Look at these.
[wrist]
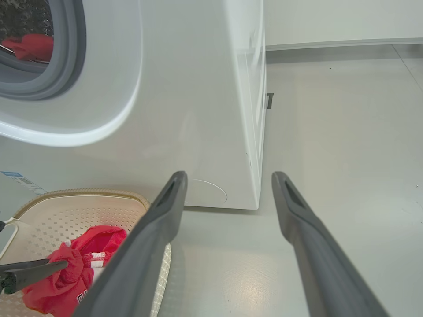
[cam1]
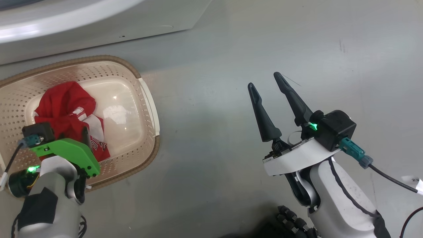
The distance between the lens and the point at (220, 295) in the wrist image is 36.0 centimeters.
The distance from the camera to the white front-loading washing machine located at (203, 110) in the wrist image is 26.8 centimeters.
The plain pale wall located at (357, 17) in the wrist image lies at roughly 63.6 centimeters from the camera.
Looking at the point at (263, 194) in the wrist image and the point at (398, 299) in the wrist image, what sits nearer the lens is the point at (398, 299) in the wrist image.
